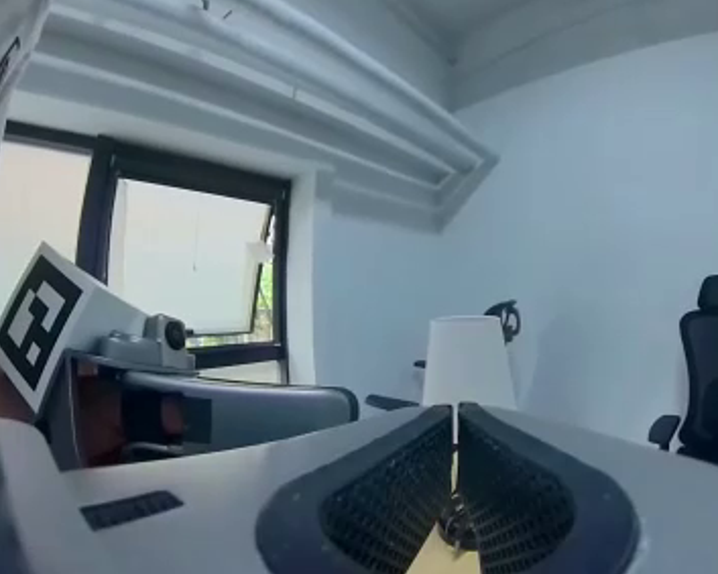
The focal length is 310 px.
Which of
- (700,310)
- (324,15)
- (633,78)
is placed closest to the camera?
(700,310)

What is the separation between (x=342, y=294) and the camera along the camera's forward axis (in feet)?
5.256

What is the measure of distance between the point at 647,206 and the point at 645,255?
25.2 cm

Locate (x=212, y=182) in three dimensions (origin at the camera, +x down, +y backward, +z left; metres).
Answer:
(-0.482, -1.457, 0.724)

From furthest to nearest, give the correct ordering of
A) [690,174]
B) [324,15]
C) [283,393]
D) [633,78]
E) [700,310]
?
[324,15], [633,78], [690,174], [700,310], [283,393]

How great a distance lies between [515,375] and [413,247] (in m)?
1.005

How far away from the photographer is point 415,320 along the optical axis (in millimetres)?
1893

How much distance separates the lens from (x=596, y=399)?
125.8 centimetres

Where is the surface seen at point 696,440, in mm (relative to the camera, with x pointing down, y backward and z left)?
(675, -687, -1248)

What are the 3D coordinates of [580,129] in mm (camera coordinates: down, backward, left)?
(-884, -1272, -1185)

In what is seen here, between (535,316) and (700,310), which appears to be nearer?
(700,310)

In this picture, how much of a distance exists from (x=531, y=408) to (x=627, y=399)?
54.2 centimetres

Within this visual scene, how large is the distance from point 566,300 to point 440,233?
979 mm

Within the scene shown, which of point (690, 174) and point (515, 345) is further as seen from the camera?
point (515, 345)

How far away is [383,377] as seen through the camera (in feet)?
5.639

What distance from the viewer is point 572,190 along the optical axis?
1338mm

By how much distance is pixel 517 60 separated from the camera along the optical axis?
1.567 meters

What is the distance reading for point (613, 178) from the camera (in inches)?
45.57

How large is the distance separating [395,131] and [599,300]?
4.587ft

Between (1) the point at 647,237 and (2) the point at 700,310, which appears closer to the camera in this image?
(2) the point at 700,310

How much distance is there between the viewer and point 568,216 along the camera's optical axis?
1.366m

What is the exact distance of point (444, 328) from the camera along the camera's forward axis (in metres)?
0.436

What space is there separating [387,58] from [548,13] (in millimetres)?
1198
